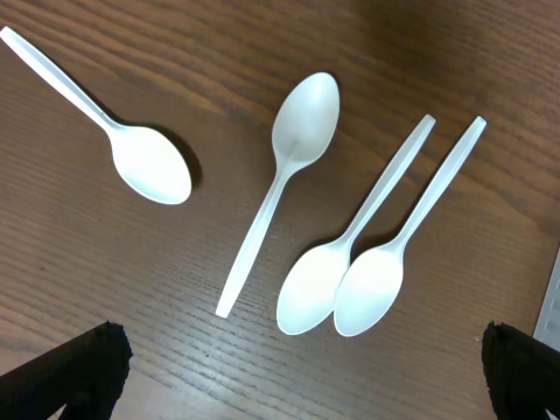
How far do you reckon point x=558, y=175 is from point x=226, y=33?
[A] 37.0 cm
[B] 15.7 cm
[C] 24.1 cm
C

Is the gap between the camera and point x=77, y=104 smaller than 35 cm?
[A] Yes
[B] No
A

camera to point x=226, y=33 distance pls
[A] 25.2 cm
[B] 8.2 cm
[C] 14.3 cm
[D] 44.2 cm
A

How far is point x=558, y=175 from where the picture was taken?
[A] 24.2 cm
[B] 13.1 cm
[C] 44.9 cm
A

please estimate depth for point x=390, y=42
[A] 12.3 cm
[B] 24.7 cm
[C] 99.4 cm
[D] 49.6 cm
B

